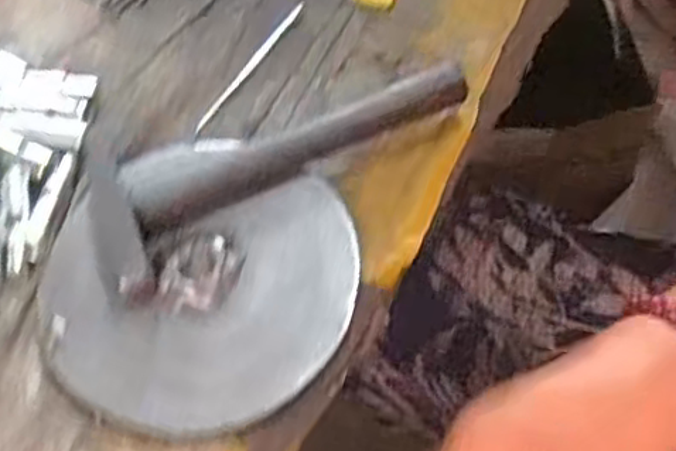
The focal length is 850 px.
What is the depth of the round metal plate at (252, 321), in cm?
34.9
